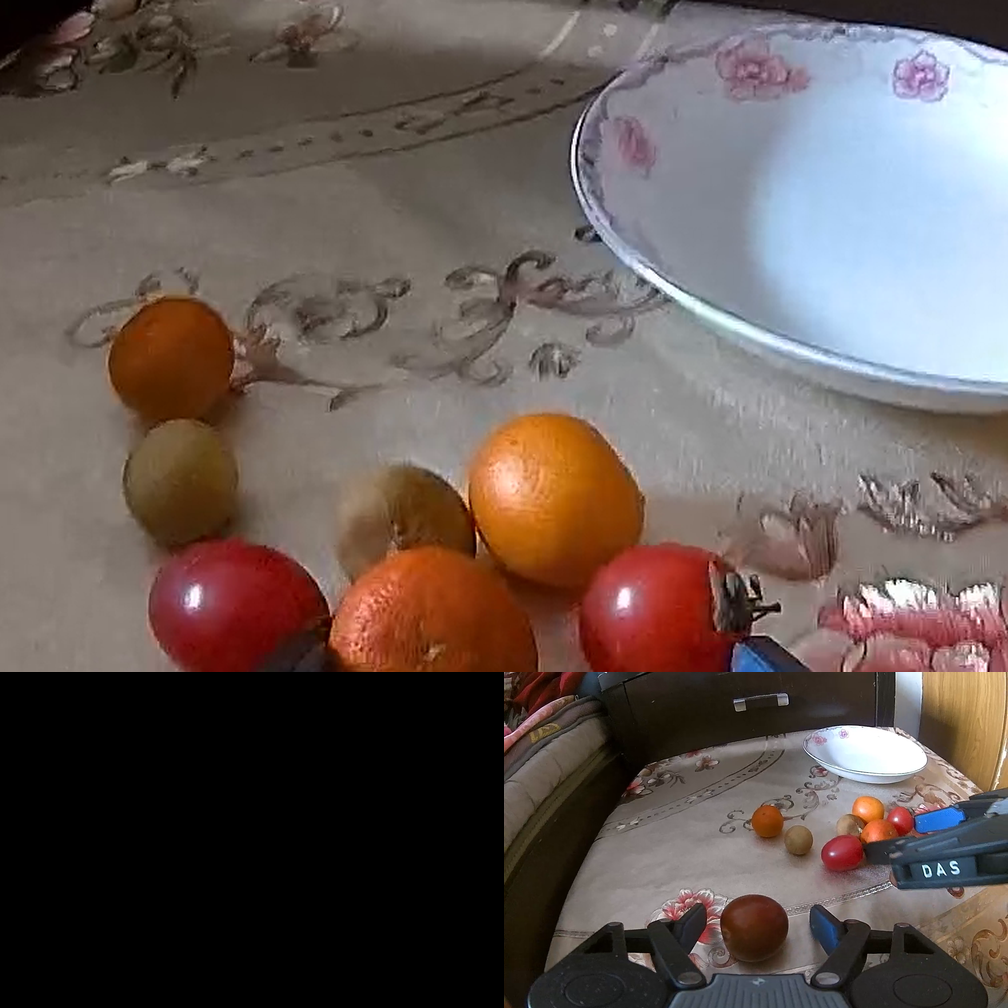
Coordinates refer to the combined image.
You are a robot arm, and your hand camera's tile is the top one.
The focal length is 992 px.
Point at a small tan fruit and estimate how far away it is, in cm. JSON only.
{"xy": [180, 478], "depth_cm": 19.3}
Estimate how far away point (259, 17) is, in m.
0.390
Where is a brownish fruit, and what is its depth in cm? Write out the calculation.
Pixel: (405, 511)
Edges: (338, 528), (465, 504)
Size in the image = √((465 - 338)² + (528 - 504)²) = 129 px
Actual size ≈ 2.5 cm
Depth = focal length · actual size / size in the image = 992 · 2.5 / 129 = 19.2 cm
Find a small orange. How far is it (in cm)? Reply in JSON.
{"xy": [171, 358], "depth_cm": 21.6}
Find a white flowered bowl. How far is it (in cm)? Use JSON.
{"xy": [913, 218], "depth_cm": 27.2}
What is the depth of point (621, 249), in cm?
21.5
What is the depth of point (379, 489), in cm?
18.5
